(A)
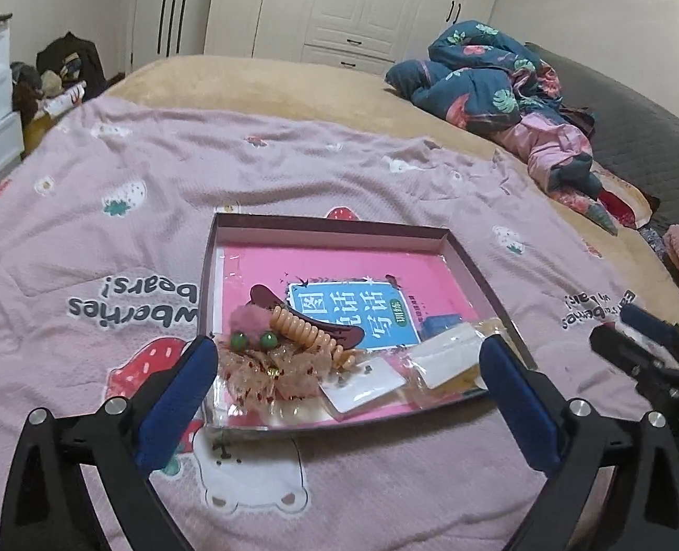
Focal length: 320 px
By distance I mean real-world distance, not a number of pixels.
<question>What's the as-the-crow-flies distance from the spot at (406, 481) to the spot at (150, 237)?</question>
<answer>Approx. 340 mm</answer>
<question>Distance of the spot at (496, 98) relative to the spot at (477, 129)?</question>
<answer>Approx. 149 mm</answer>
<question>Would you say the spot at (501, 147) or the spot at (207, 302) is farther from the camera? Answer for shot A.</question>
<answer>The spot at (501, 147)</answer>
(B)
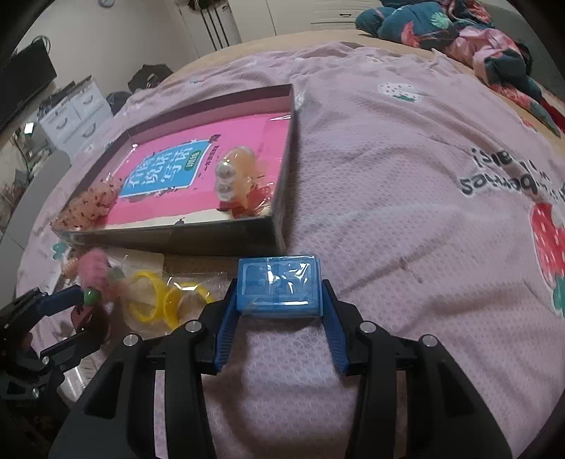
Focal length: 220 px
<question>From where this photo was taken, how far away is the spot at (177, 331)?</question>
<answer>Approx. 71 mm</answer>
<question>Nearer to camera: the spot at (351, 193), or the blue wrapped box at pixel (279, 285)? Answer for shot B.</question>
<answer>The blue wrapped box at pixel (279, 285)</answer>
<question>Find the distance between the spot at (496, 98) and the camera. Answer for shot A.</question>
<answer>Approx. 974 mm</answer>
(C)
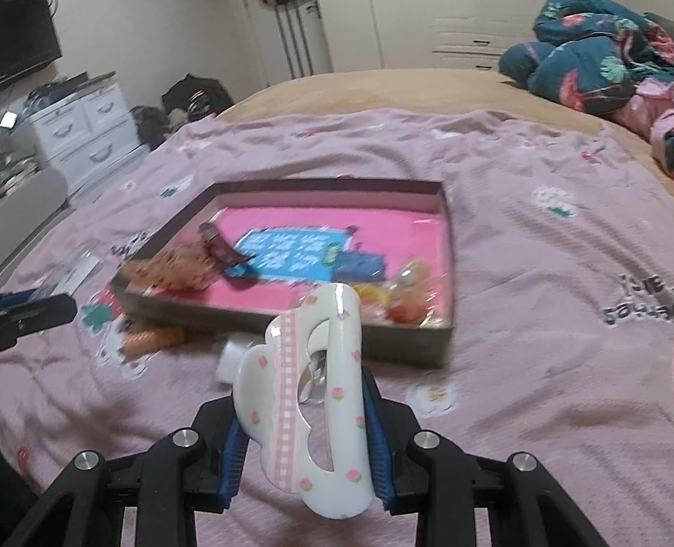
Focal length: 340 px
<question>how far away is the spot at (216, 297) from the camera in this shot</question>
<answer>Approx. 301 mm</answer>
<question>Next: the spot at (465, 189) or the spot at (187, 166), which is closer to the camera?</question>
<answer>The spot at (465, 189)</answer>
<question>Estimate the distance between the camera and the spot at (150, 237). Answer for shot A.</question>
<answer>Approx. 306 mm</answer>
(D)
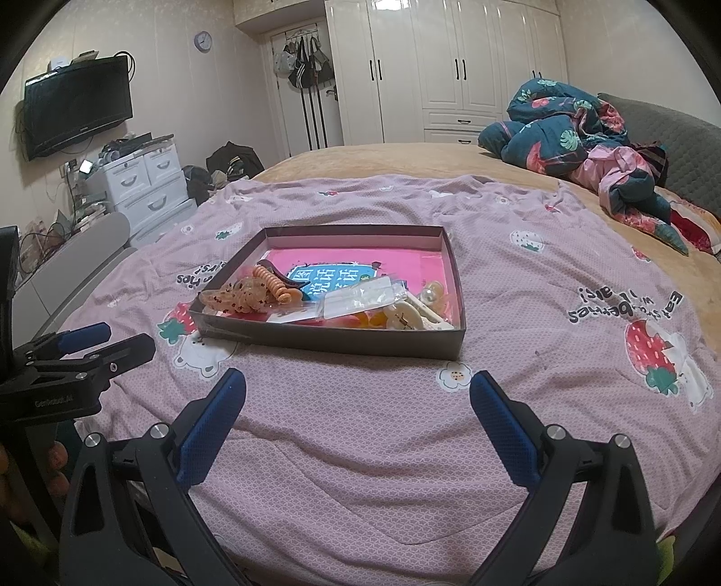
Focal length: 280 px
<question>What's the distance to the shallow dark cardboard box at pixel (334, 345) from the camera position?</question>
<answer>Approx. 263 mm</answer>
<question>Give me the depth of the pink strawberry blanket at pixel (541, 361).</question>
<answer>Approx. 218 mm</answer>
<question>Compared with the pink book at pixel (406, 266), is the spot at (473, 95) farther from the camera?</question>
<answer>Yep</answer>
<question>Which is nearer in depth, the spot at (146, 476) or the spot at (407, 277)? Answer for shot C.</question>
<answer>The spot at (146, 476)</answer>
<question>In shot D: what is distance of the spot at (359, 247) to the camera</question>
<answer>Approx. 444 mm</answer>
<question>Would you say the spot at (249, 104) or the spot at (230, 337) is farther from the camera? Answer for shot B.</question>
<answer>The spot at (249, 104)</answer>
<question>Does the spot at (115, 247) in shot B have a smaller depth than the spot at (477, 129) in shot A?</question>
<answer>Yep</answer>
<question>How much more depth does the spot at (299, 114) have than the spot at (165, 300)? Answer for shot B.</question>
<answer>Approx. 110 mm</answer>
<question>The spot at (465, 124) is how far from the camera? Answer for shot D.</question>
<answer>Approx. 2137 mm</answer>
